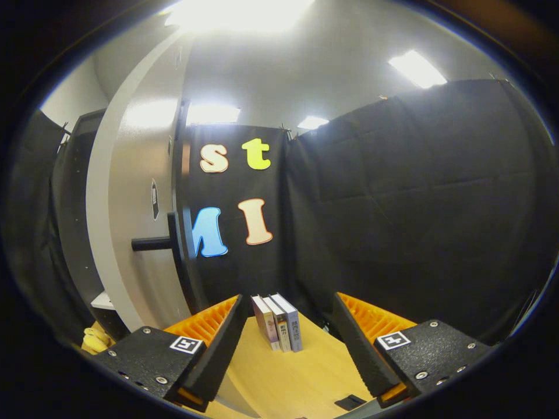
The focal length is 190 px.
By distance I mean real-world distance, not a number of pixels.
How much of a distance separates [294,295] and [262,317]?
2.918ft

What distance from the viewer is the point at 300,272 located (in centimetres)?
137.6

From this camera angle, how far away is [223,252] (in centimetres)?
127.7

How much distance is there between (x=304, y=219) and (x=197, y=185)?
0.867 m

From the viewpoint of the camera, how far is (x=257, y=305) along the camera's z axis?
600mm

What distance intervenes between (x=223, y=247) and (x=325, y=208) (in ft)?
2.539

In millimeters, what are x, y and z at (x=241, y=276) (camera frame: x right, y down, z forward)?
(-278, 542, 1268)

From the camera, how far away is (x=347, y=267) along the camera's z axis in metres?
1.053

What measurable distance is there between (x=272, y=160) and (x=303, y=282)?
1196 millimetres

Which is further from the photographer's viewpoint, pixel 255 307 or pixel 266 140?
pixel 266 140

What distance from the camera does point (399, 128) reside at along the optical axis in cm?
79.0

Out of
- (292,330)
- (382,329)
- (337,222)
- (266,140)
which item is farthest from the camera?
(266,140)

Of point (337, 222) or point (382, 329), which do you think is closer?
point (382, 329)

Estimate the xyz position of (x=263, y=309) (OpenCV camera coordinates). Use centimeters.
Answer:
(-5.9, 38.7, 56.4)

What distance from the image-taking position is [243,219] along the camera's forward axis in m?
1.399

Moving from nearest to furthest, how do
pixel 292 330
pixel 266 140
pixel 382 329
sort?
pixel 382 329, pixel 292 330, pixel 266 140

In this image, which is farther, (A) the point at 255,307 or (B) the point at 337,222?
(B) the point at 337,222

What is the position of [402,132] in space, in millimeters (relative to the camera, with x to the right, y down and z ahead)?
(639, -476, 777)

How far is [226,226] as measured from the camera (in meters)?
1.343

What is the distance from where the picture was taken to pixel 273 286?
52.00 inches

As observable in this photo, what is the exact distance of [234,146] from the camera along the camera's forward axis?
5.175ft

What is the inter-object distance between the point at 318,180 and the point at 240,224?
2.210 ft

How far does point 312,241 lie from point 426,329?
1.288 metres
